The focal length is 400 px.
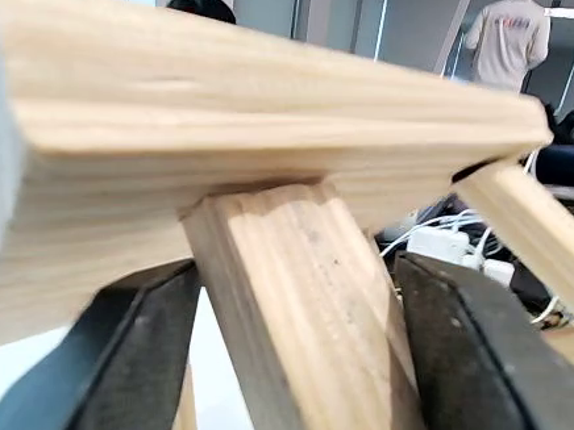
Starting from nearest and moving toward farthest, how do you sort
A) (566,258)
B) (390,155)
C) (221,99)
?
(221,99)
(390,155)
(566,258)

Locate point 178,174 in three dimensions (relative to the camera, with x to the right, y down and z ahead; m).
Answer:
(-0.020, -0.007, 0.074)

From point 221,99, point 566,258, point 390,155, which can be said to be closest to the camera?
point 221,99

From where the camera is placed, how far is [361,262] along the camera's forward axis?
0.290 ft

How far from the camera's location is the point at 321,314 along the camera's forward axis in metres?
0.077

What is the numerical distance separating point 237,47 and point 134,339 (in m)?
0.057

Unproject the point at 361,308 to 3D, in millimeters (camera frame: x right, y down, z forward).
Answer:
(15, 19, 81)

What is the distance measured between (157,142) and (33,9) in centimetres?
2.6

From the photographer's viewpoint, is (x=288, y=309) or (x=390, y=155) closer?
(x=288, y=309)

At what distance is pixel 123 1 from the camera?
72mm

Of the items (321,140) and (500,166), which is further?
(500,166)

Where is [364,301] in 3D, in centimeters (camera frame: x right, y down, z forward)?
(1.6, 1.8, 8.3)

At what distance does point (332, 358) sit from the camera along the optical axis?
73 millimetres

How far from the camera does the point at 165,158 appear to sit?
6.7 cm

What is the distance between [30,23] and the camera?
0.063 m

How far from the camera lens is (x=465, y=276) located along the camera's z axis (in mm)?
74

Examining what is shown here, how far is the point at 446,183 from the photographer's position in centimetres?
17.4

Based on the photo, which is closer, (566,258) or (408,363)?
(408,363)

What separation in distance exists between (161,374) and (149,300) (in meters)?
0.015

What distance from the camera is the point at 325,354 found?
0.238 ft

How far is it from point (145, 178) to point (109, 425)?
0.129ft

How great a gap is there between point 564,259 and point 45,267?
0.177m

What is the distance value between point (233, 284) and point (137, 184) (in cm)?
2.6
